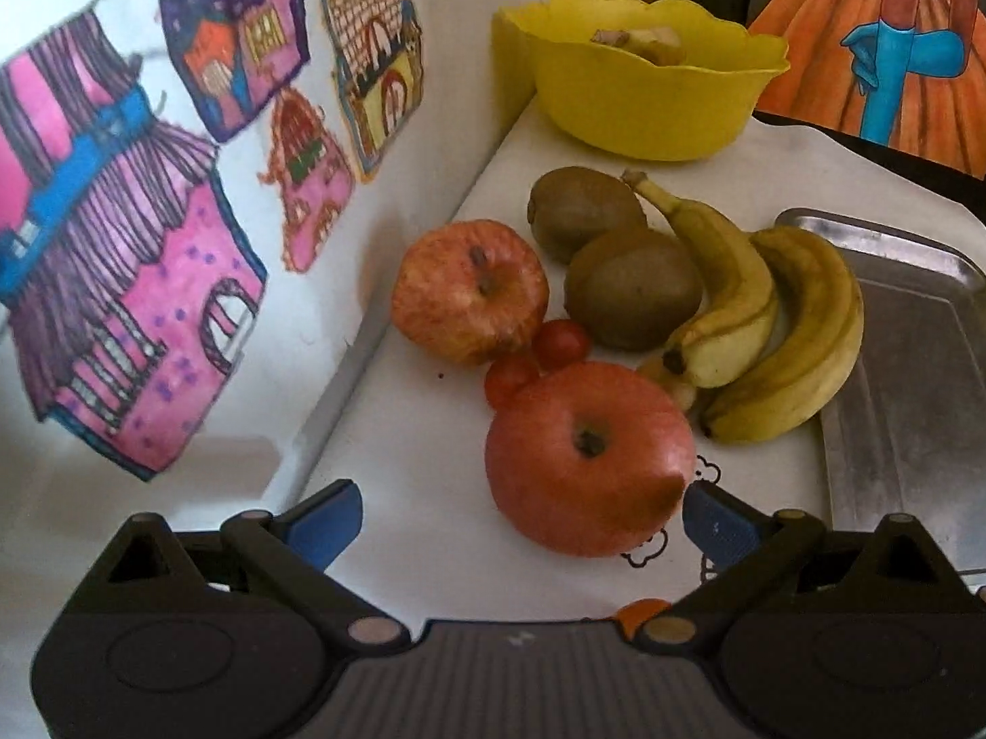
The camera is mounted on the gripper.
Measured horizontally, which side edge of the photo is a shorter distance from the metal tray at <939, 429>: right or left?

right

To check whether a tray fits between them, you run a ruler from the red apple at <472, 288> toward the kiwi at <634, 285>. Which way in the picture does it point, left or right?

right

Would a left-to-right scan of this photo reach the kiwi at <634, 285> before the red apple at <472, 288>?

no

